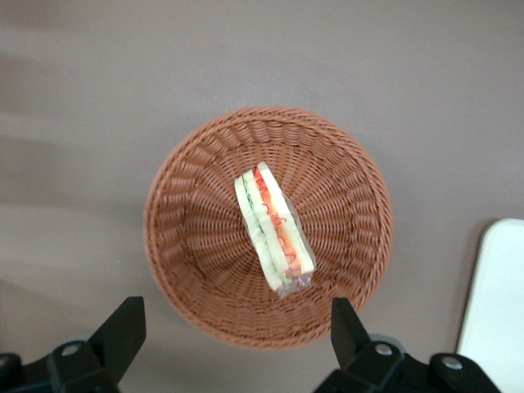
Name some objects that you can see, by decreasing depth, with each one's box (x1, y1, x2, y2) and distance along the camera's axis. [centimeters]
white rectangular board: [458, 219, 524, 393], 44.8 cm
brown wicker basket: [145, 107, 392, 350], 41.9 cm
wrapped sandwich: [235, 162, 316, 297], 33.1 cm

